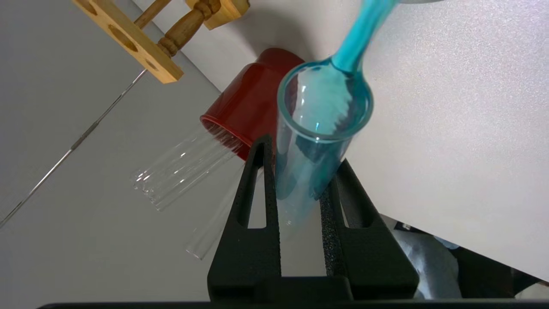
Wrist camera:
<question>Estimate depth: the spot at 199,173.</question>
<answer>Relative to the camera, the spot at 199,173 sits at a depth of 46.6cm.</answer>
<question>Give me the depth of the spot at 450,139.</question>
<answer>The depth of the spot at 450,139 is 20.9cm.</answer>
<question>Looking at this photo, is the spot at 17,249 or the spot at 377,50 farther from where the picture was taken?</question>
<answer>Between the spot at 17,249 and the spot at 377,50, the more distant from the lens is the spot at 17,249.</answer>
<question>Say how far the spot at 199,173 is from the spot at 377,50.</question>
<answer>distance from the spot at 199,173 to the spot at 377,50 is roughly 35.8cm</answer>
<question>Quick one: the spot at 395,114 or the spot at 381,237, which is farther out from the camera?</question>
<answer>Of the spot at 381,237 and the spot at 395,114, the one with the larger depth is the spot at 395,114.</answer>
<question>How much distance separates the camera from the spot at 232,26?</question>
<answer>Relative to the camera, the spot at 232,26 sits at a depth of 26.4cm.</answer>
<question>Please compute the straight-line distance between the spot at 17,249 and the spot at 381,237.</question>
<answer>Between the spot at 17,249 and the spot at 381,237, the distance is 46.2cm.</answer>
<question>What is the true 3D distance from the spot at 232,26 to the spot at 395,114?</question>
<answer>From the spot at 232,26 to the spot at 395,114 it is 16.9cm.</answer>
